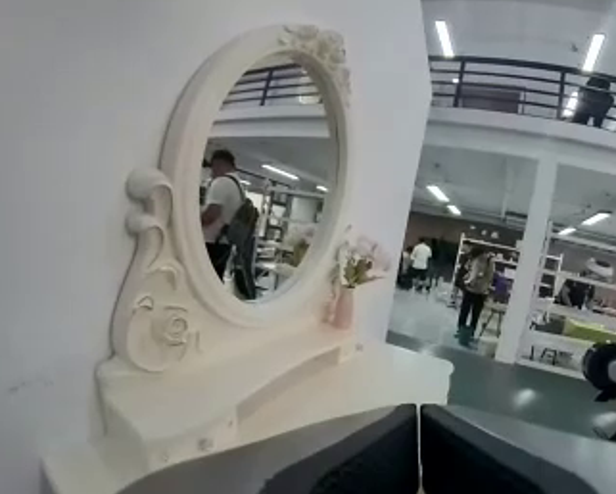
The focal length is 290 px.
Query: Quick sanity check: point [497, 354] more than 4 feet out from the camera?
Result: yes
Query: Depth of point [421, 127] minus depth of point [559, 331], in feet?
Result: -4.4 feet
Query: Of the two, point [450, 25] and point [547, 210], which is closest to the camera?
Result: point [547, 210]
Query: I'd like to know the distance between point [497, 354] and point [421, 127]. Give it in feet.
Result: 8.8 feet
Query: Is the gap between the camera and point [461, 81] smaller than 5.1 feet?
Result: no
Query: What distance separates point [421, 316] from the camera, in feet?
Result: 13.8 feet
